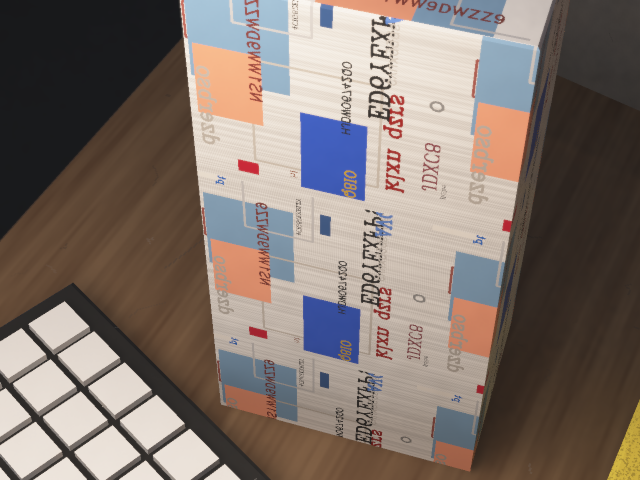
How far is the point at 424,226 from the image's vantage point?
14.15 inches

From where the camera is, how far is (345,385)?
42.9 cm

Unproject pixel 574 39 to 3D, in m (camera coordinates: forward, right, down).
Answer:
(0.567, 0.114, -0.090)

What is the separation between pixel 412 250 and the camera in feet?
1.209

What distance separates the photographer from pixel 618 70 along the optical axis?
0.562m

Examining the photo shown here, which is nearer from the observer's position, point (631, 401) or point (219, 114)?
point (219, 114)

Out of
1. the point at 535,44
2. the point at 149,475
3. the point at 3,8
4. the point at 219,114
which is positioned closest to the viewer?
the point at 535,44

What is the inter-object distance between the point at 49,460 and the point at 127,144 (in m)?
0.172

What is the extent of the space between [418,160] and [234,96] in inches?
2.09

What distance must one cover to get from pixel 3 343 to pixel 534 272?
207mm

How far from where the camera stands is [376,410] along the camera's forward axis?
0.434 metres

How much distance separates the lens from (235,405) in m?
0.459

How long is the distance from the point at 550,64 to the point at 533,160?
1.47 inches

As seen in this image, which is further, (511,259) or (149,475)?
(149,475)

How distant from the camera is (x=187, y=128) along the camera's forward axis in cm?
56.2

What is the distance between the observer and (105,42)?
173.1cm

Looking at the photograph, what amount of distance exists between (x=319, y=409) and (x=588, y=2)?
0.226 meters

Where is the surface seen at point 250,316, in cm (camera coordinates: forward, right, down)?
(41.7, -2.3, 2.5)

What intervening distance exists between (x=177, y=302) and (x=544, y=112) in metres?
0.180

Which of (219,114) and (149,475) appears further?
(149,475)

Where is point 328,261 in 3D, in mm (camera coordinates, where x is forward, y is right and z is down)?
(384, 3, 7)

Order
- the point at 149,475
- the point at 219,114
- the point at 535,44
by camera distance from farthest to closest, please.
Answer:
1. the point at 149,475
2. the point at 219,114
3. the point at 535,44

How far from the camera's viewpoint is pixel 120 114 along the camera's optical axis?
568 mm
